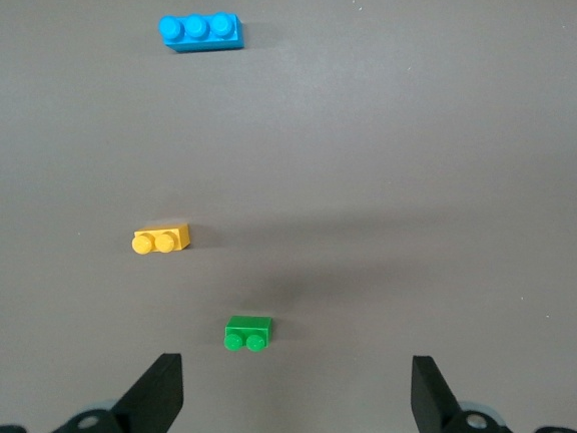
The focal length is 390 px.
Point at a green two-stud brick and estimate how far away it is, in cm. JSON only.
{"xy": [250, 332], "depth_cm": 56.1}
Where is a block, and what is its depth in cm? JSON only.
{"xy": [196, 32], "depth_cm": 47.5}
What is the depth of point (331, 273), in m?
0.587
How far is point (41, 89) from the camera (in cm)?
53.1
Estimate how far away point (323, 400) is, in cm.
62.9
